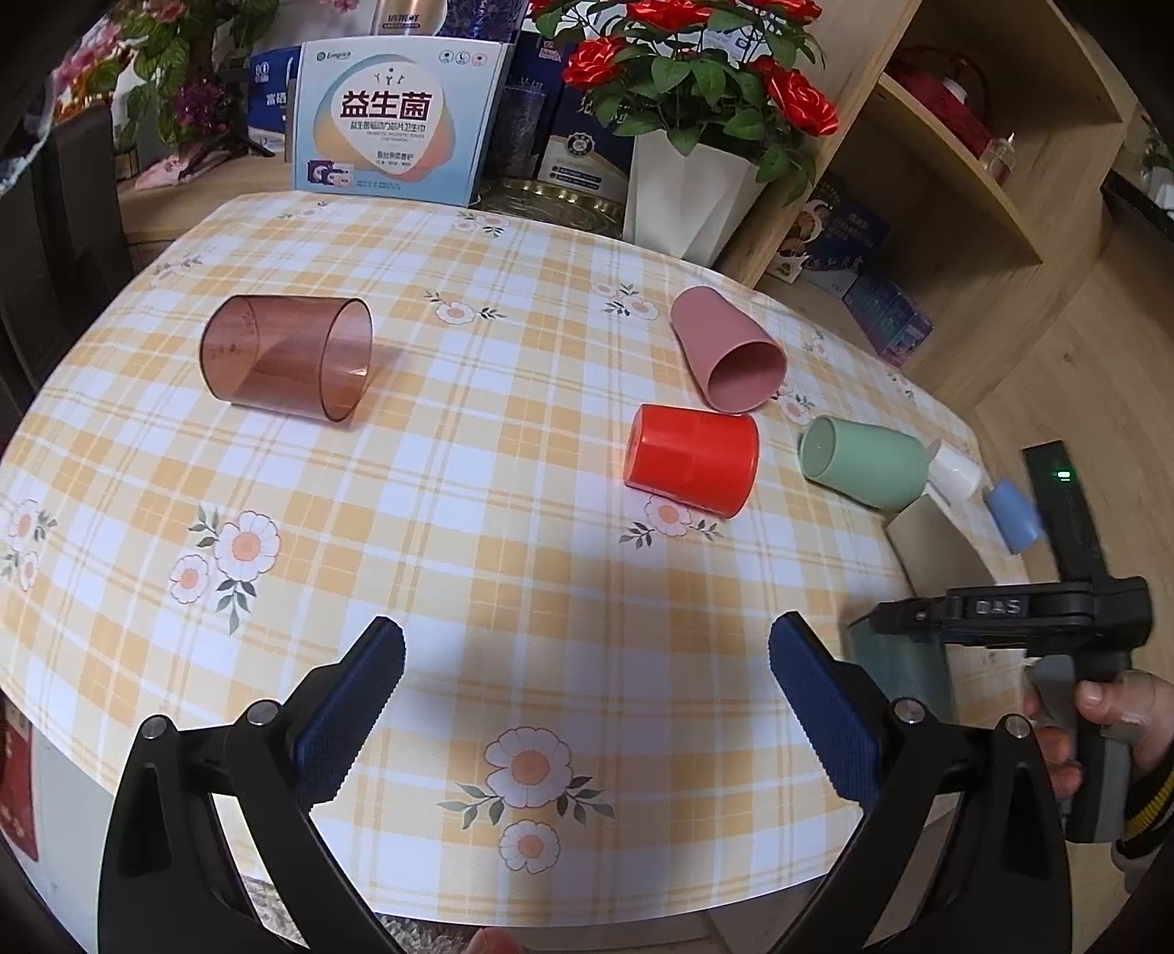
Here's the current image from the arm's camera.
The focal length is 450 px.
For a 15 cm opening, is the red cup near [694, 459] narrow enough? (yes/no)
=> yes
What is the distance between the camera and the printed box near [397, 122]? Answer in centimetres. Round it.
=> 38 cm
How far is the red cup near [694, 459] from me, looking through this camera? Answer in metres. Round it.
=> 0.24 m
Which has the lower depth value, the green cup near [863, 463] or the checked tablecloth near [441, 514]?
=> the checked tablecloth
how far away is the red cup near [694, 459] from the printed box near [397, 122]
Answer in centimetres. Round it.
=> 54 cm
